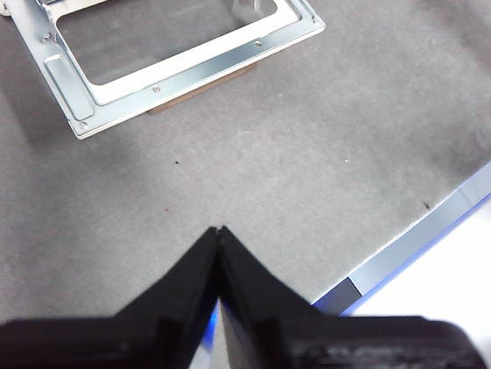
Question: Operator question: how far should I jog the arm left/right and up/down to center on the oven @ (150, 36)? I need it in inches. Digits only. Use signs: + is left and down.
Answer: (+3.0, -1.7)

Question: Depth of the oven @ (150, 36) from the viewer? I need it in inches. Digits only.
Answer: 17.7

